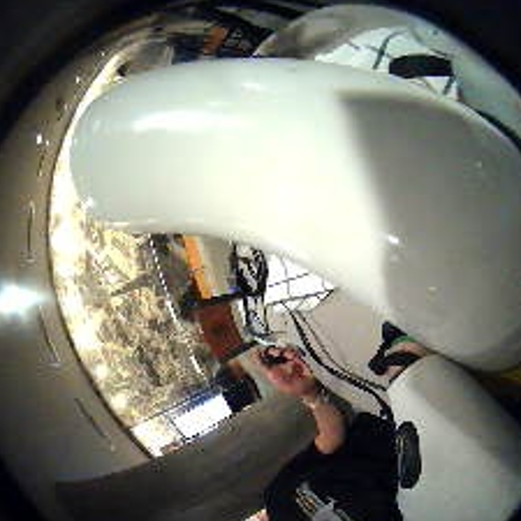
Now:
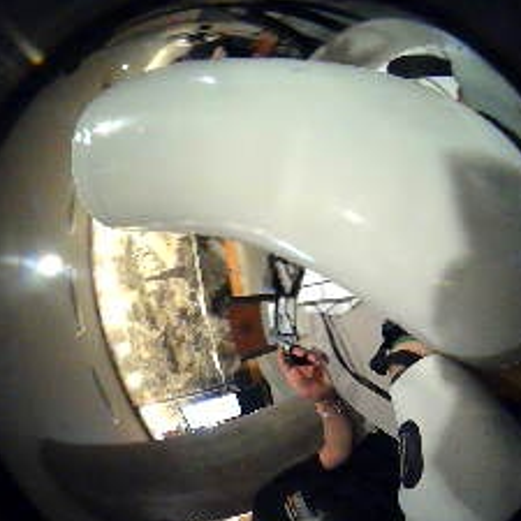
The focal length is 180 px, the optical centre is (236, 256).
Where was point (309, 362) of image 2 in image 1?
[286, 359]
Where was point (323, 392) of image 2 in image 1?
[306, 385]
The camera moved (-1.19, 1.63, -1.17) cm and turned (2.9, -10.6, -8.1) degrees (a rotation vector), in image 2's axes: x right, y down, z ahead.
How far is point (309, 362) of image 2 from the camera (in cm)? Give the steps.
Match in image 1: (286, 359)
Lens distortion: too large to triangulate
Depth ≈ 17.9 cm
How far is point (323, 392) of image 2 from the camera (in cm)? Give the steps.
Match in image 1: (306, 385)
Lens distortion: too large to triangulate
Depth ≈ 15.2 cm
